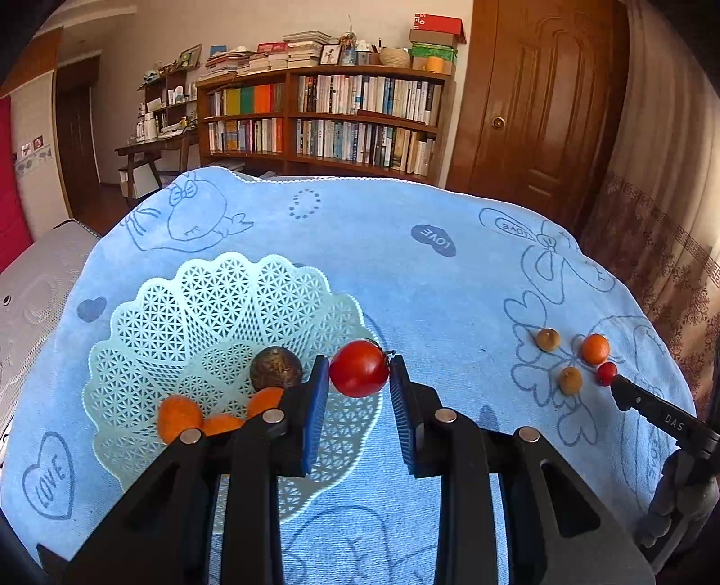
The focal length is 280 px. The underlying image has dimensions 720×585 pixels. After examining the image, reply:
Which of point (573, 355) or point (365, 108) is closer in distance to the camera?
point (573, 355)

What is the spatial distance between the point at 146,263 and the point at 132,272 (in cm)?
2.2

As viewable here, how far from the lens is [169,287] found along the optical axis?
206 mm

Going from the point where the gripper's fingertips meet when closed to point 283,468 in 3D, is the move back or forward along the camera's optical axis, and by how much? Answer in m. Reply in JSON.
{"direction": "back", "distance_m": 0.067}

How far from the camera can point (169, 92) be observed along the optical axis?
1.428 metres

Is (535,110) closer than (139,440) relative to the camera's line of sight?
No

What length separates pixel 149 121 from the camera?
4.873 ft

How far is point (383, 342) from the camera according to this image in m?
0.248

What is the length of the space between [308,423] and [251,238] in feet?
1.072

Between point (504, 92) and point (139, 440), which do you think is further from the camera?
point (504, 92)

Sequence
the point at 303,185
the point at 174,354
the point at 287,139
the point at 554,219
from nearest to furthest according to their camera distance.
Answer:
the point at 174,354, the point at 303,185, the point at 554,219, the point at 287,139

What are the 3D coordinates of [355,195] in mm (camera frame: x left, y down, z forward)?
(2, -168, 446)

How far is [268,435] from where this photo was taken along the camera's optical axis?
6.8 centimetres

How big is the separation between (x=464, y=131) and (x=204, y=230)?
1354 mm

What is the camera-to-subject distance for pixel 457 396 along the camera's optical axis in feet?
0.691

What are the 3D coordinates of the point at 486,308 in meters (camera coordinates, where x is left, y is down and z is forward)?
(-0.147, 0.015, 0.292)

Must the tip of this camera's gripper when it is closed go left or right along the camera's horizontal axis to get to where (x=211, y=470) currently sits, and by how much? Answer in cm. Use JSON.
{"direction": "left", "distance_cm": 4.1}

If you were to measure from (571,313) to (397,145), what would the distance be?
1.168 metres

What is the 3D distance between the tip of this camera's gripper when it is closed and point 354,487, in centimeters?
9.5

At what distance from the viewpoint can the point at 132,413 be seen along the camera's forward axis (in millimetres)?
139

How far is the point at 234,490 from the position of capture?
4.7cm

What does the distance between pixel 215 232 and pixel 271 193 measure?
0.422ft

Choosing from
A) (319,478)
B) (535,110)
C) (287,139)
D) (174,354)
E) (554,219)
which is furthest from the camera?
(287,139)

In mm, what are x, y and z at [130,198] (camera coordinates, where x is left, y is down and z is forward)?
(2401, -1018, 2061)

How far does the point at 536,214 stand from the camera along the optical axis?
0.508m

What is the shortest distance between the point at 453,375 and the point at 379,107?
1.315m

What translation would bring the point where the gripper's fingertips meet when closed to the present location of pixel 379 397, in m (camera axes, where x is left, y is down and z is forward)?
(-0.013, 0.023, 0.019)
